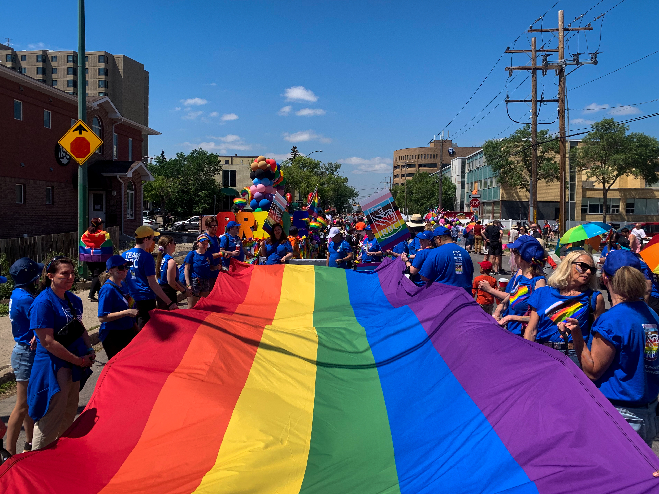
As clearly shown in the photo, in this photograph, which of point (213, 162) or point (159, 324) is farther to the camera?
point (213, 162)

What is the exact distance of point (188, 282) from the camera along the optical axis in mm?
8156

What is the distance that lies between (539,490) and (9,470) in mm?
3064

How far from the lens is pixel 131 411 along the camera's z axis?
3842 mm

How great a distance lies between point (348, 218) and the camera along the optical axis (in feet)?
168

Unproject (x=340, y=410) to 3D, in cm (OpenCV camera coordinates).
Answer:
(9, 138, 400)

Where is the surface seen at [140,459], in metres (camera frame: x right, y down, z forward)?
(-1.32, 1.48, 3.30)

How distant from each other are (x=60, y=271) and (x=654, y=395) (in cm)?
455

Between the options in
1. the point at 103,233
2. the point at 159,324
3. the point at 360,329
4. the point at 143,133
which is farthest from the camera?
the point at 143,133

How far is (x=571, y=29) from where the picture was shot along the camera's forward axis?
79.3 ft

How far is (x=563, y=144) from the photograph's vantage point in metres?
23.9

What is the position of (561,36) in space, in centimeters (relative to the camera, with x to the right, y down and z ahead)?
(1176, -1069, 2405)

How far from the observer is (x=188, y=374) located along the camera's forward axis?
14.0 feet

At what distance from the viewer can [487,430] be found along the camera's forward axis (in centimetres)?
312

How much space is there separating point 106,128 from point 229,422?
29.2 meters

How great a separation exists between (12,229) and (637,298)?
24.8 m

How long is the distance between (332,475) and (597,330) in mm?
2002

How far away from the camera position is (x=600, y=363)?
316 cm

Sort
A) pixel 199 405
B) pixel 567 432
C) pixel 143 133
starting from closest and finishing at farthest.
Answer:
pixel 567 432 → pixel 199 405 → pixel 143 133

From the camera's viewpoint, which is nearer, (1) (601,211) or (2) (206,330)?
(2) (206,330)

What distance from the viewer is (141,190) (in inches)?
1270

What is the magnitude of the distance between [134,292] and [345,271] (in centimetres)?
415

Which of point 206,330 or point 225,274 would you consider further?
point 225,274
